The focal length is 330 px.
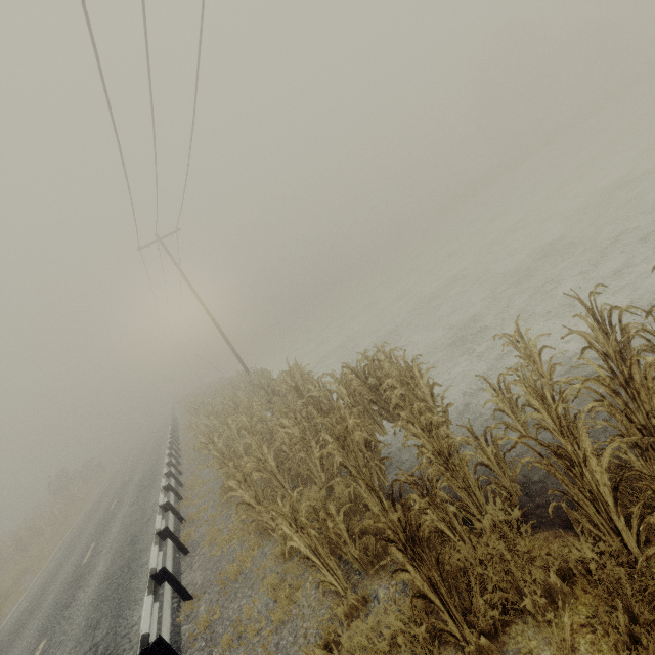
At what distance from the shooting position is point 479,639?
124 inches

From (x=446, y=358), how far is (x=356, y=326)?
12882 millimetres

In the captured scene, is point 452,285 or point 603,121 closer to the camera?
point 452,285

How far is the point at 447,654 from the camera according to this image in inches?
117

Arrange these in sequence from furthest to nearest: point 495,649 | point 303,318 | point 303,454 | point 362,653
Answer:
point 303,318, point 303,454, point 362,653, point 495,649

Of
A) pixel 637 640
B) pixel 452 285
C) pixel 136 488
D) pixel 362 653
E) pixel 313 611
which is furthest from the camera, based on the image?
pixel 136 488

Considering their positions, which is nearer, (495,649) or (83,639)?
(495,649)

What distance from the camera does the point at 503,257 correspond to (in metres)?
15.1

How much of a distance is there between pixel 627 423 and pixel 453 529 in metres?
2.15

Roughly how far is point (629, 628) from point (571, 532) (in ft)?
3.62

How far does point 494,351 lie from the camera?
27.3ft

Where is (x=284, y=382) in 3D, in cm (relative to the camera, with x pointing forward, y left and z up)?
(1278, 170, -214)

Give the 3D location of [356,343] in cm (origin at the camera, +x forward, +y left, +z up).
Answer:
(1797, -160, -87)

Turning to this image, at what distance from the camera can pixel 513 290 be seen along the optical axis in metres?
11.0

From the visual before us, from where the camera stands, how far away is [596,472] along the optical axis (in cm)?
288

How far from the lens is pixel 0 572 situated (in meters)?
21.3

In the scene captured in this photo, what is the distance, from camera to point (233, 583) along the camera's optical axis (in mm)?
6297

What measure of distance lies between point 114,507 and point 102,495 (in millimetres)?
7966

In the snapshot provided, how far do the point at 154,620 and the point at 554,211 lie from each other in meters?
21.2

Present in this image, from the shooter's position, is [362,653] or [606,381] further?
[362,653]
